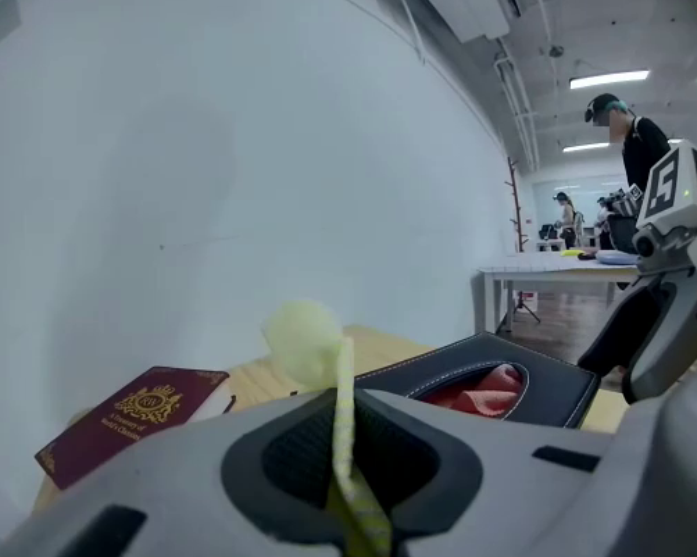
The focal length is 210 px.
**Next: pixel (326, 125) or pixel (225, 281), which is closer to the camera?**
pixel (225, 281)

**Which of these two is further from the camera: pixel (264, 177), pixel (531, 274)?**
pixel (531, 274)

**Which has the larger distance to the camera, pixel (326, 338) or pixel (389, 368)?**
pixel (389, 368)

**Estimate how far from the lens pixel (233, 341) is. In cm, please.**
34.0 centimetres

